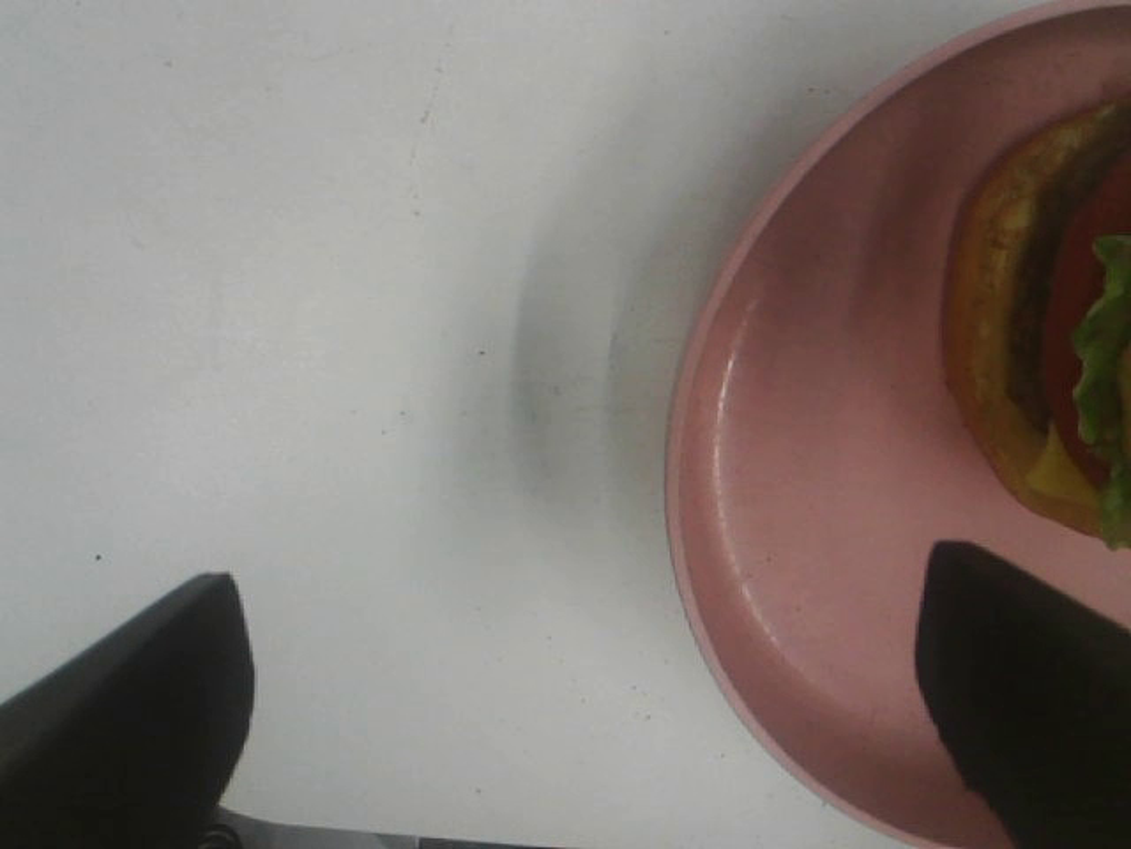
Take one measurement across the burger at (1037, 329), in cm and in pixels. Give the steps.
True size ≈ 8.5 cm
Endpoints: (1037, 133), (1037, 512)
Size in pixels = 512 - 133 = 379 px
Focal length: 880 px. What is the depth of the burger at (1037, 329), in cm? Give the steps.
Depth = focal length · true size / size in pixels = 880 · 8.5 / 379 = 19.7 cm
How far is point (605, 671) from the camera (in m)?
0.238
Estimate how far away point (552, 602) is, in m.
0.233
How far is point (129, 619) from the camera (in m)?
0.095
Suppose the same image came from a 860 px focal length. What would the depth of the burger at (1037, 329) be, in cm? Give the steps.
Depth = focal length · true size / size in pixels = 860 · 8.5 / 379 = 19.3 cm
